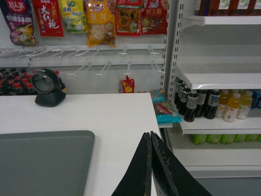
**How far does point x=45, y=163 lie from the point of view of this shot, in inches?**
15.1 in.

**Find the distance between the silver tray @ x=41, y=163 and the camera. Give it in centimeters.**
38.3 cm.

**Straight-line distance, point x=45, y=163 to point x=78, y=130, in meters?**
0.113 m.

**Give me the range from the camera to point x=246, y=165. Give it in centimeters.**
104.6 cm.

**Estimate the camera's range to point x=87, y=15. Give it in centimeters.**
89.8 cm.

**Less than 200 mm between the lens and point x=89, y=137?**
No.

